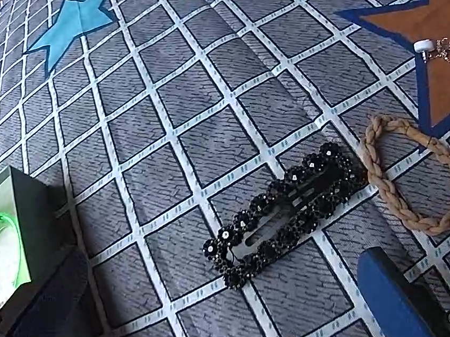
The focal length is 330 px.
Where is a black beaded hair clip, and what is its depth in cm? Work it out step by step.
Location: (311, 190)
Opposite edges: (218, 270), (349, 156)
Size in pixels = √((349 − 218)² + (270 − 156)²) = 174 px
Physical size ≈ 8.1 cm
Depth = focal length × physical size ÷ size in pixels = 330 × 8.1 ÷ 174 = 15.4 cm
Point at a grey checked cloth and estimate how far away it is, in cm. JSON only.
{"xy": [228, 66], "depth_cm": 19.8}
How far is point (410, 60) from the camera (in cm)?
16.1
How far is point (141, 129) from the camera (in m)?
0.200
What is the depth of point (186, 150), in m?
0.181
